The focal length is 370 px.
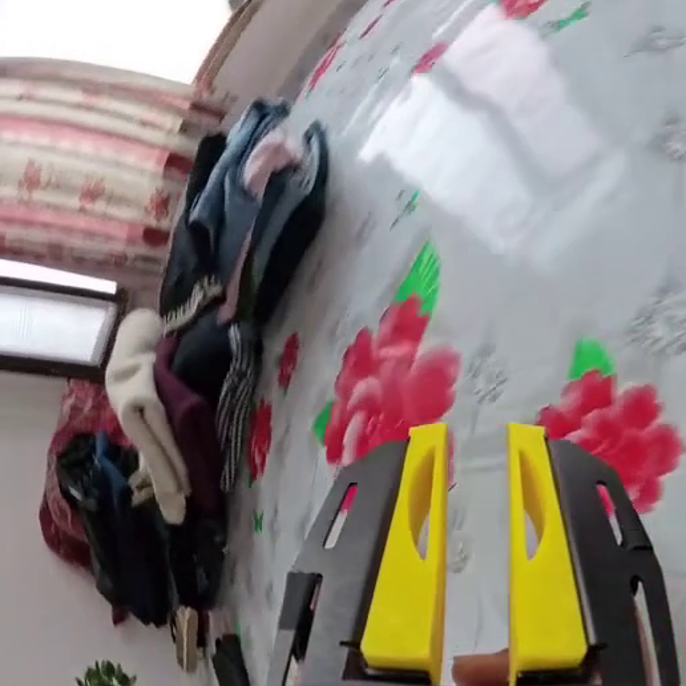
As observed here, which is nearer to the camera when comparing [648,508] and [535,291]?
[648,508]

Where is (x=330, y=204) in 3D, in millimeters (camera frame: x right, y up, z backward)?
(-27, 210, -570)

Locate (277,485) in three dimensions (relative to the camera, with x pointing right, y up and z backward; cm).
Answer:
(-9.9, -19.2, -50.0)

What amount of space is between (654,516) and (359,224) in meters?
0.42

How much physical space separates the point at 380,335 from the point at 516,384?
6.40 inches

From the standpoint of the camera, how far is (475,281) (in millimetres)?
250

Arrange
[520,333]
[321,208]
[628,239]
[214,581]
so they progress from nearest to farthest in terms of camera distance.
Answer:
[628,239] < [520,333] < [321,208] < [214,581]

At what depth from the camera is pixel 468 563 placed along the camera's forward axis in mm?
186

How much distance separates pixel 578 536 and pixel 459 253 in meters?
0.24

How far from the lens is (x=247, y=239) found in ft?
1.72

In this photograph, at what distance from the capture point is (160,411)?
0.60m

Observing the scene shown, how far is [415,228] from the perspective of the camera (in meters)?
0.34

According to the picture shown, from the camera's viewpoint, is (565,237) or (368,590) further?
(565,237)

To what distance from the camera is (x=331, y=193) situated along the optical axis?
0.58m

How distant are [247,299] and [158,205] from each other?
1.19 meters

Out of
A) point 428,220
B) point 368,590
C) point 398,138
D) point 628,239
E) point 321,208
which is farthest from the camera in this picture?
point 321,208

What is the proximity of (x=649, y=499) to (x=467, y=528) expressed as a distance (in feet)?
0.37

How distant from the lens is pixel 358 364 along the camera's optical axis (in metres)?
0.36

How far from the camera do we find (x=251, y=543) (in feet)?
1.88

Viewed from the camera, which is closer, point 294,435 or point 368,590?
point 368,590

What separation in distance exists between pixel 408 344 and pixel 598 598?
10.13 inches

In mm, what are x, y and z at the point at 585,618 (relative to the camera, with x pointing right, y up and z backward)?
(41, -49, -44)

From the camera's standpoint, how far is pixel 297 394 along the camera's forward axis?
494 mm
